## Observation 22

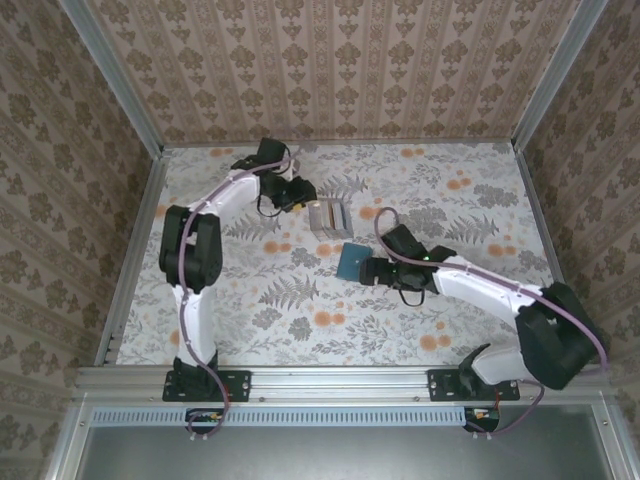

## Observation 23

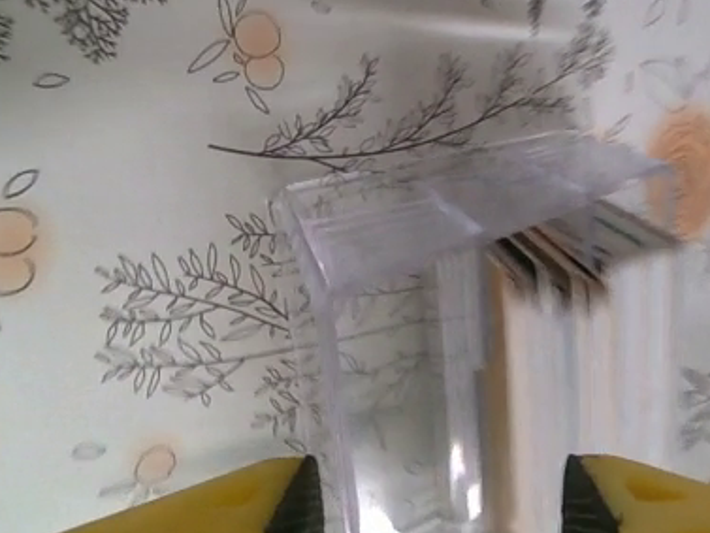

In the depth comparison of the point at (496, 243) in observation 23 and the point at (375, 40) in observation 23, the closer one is the point at (496, 243) in observation 23.
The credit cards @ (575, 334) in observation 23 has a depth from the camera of 12.3 cm.
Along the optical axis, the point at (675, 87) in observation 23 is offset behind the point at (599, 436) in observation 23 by 8.8 cm.
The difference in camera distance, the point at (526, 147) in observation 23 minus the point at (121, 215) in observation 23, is 4.7 cm.
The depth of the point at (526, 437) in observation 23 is 12.5 cm.
